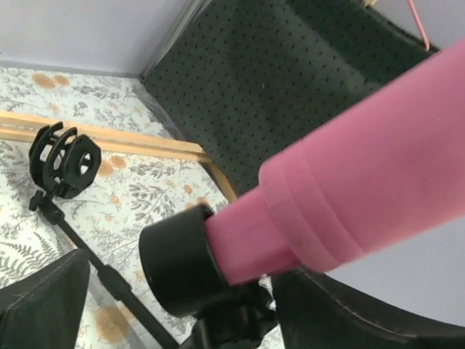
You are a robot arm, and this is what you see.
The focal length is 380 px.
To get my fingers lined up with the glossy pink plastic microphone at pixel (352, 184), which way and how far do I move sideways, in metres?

Right by 0.037 metres.

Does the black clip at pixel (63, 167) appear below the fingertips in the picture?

No.

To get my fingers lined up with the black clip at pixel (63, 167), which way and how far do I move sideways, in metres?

Left by 0.148 metres.

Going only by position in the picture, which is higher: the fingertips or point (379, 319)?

The fingertips.

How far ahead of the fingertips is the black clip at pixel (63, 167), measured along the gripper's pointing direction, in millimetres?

Roughly 246 millimetres.

